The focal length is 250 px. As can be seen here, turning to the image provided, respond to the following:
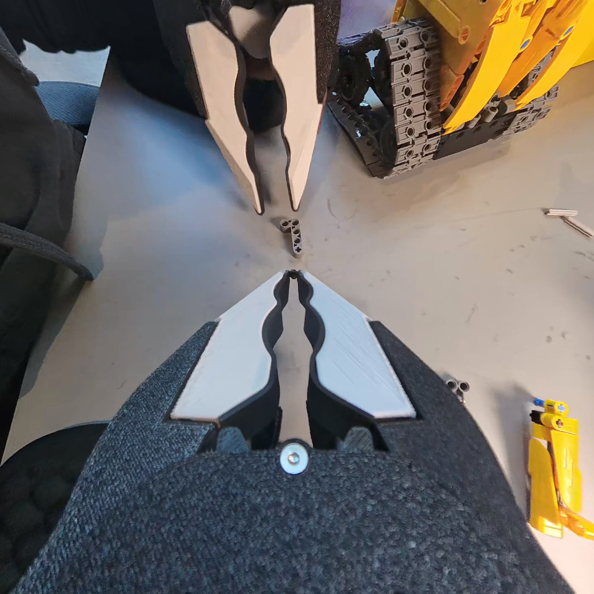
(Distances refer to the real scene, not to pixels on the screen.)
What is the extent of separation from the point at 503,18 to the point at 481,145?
12.3 cm

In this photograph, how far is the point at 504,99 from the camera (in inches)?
7.51

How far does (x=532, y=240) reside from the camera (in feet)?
0.67

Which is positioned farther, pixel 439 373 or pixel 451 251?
pixel 451 251

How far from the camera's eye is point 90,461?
54mm

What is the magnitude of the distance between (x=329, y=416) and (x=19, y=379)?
0.674 ft

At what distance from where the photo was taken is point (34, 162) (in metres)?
0.17

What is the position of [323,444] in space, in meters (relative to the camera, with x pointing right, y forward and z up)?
(0.016, 0.153, -0.091)

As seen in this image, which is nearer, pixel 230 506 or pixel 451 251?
pixel 230 506

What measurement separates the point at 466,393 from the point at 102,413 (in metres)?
0.23

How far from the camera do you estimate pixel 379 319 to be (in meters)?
0.18

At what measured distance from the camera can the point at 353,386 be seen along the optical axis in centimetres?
7.1

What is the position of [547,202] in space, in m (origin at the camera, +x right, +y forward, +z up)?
(0.216, 0.215, 0.081)

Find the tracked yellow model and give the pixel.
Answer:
[450,90]

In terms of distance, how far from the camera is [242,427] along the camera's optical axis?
67mm

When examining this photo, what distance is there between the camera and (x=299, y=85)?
0.14 metres

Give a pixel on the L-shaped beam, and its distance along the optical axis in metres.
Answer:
(293, 235), 0.192 metres

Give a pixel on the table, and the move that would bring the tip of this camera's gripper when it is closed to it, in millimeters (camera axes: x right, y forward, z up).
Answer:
[418,273], offset (93, 39, 4)

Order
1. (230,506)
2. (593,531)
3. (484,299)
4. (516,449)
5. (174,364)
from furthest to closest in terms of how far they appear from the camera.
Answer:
(484,299), (516,449), (593,531), (174,364), (230,506)

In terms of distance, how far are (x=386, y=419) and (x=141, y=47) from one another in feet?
1.18
